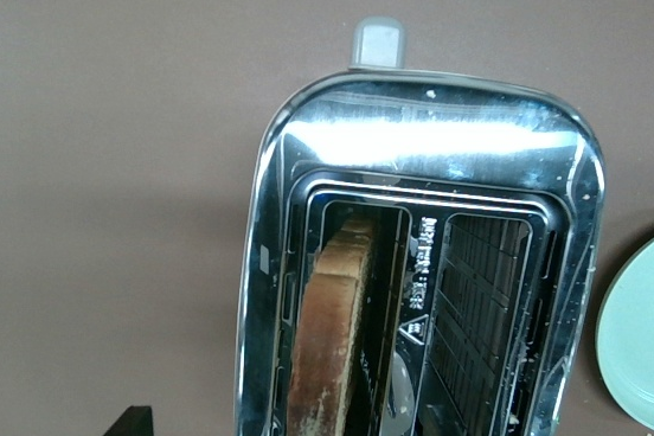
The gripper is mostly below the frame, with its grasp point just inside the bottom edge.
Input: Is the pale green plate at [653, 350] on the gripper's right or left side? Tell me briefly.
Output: Should be right.
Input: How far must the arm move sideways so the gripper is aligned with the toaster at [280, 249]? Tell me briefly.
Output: 0.006 m to the left or so.
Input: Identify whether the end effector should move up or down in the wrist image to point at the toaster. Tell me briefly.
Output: Up, in the camera frame.
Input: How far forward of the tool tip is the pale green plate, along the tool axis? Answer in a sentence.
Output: That'd be 0.224 m.
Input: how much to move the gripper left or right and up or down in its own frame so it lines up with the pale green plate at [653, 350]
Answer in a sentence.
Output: Move the gripper 0.297 m to the right and 0.051 m down.
